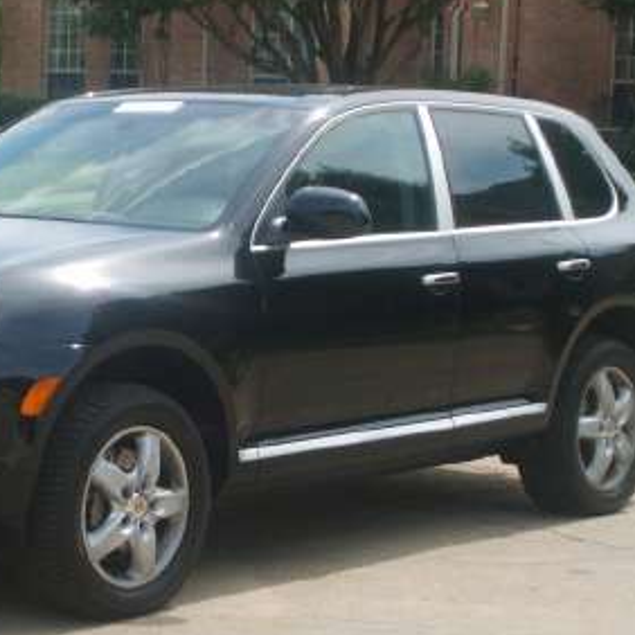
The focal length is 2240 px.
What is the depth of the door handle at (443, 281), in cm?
807.5
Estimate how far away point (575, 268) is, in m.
8.75
